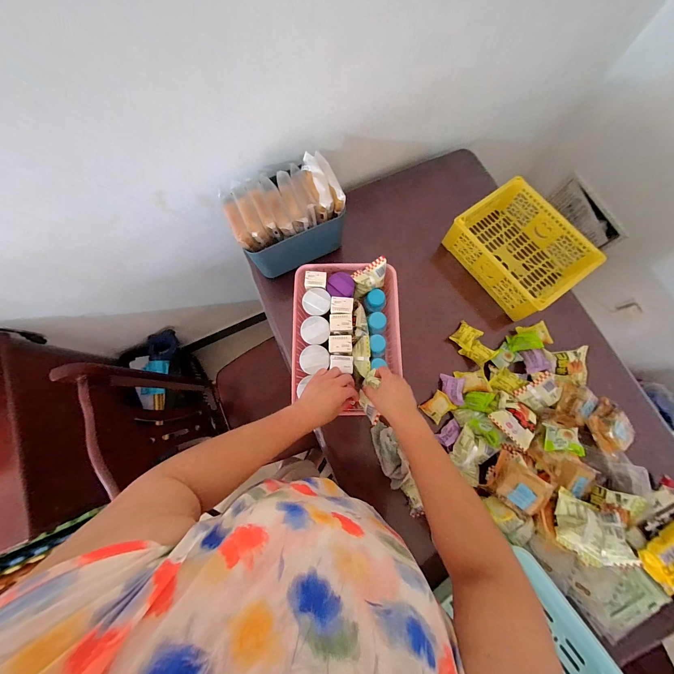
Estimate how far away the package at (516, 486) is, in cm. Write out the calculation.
Endpoints: (494, 465), (545, 504)
Actual size: about 13.6 cm
Size in pixels = sqrt((545 - 494)^2 + (504 - 465)^2) = 64 px
Focal length: about 280 px
Distance = focal length * actual size / size in pixels = 280 * 13.6 / 64 = 59.5 cm
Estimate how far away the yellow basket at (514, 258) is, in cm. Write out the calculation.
Endpoints: (480, 200), (565, 293)
Actual size: about 33.3 cm
Size in pixels = sqrt((565 - 480)^2 + (293 - 200)^2) = 126 px
Distance = focal length * actual size / size in pixels = 280 * 33.3 / 126 = 74.0 cm
